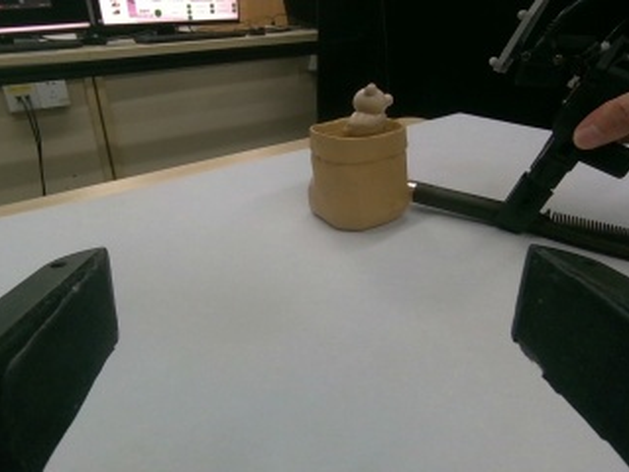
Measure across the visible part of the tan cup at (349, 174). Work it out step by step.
Actual span ≈ 7.3 cm
Endpoints: (313, 174), (405, 174)
Apparent span = 405 - 313 = 92 px
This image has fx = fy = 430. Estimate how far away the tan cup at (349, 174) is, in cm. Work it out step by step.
Depth = focal length * actual span / apparent span = 430 * 7.3 / 92 = 34.1 cm
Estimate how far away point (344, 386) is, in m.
0.204
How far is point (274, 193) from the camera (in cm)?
42.4
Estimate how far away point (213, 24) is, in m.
1.790
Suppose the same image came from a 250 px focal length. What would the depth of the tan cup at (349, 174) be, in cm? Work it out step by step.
Depth = focal length * actual span / apparent span = 250 * 7.3 / 92 = 19.8 cm
